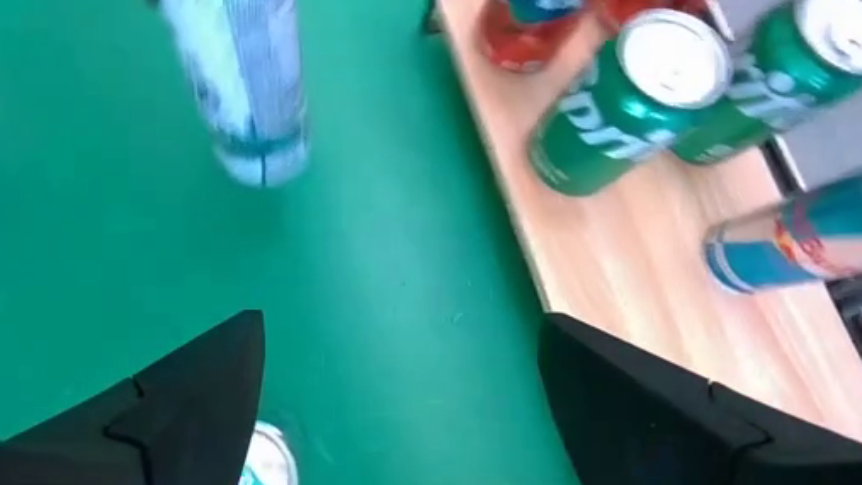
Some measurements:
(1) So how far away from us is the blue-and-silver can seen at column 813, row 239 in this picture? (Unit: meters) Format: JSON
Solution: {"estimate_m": 0.294}
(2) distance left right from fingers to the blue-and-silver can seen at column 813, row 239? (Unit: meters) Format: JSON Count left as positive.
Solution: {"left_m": -0.237}
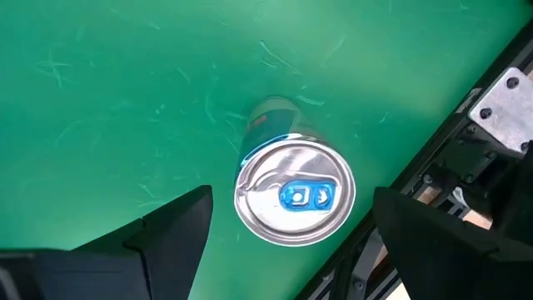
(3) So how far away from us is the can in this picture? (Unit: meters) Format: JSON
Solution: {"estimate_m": 0.134}
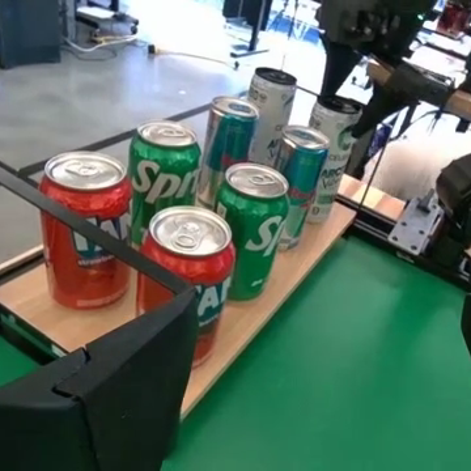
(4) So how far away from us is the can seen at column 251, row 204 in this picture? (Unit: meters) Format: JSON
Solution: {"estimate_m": 0.353}
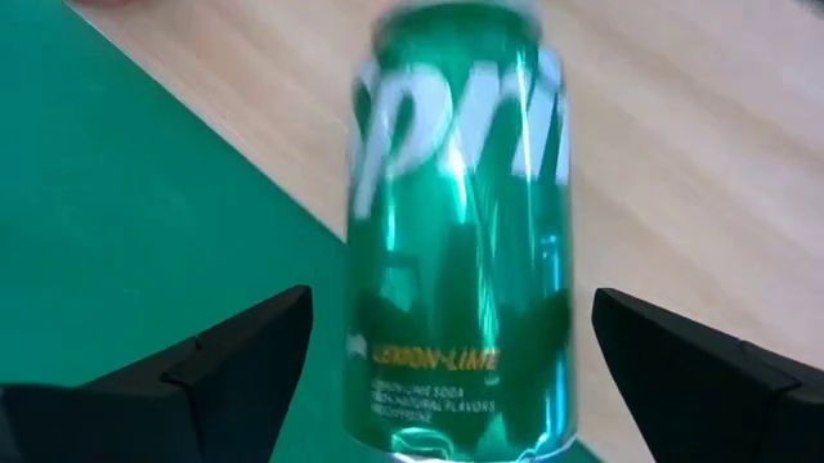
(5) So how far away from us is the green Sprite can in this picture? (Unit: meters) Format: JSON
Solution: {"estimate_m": 0.080}
